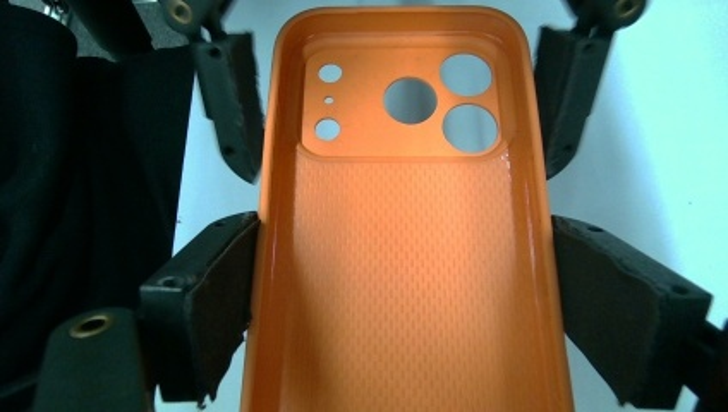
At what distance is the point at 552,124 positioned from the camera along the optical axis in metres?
0.10

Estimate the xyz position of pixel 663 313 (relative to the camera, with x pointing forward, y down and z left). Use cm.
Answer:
(5.6, 1.6, -4.6)

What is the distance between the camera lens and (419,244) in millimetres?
91

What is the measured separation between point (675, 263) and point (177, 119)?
328 mm

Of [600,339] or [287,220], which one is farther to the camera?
[287,220]

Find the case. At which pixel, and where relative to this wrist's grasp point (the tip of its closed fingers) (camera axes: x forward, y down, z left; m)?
[404,258], offset (-0.023, 0.006, -0.001)

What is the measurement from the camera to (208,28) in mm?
101

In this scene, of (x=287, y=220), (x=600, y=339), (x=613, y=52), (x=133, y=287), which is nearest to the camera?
(x=600, y=339)

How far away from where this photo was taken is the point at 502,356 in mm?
83

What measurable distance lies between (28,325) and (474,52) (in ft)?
0.92

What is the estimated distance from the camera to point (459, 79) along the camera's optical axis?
21.0 cm

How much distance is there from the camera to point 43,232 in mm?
224

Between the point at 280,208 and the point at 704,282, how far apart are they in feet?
0.65

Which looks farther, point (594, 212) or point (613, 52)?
point (613, 52)

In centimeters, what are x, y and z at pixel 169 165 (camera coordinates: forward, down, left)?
(28.1, -3.0, 14.7)

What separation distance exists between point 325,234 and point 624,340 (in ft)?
0.21

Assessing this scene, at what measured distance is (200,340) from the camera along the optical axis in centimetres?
6.1

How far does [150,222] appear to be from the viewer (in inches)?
10.60
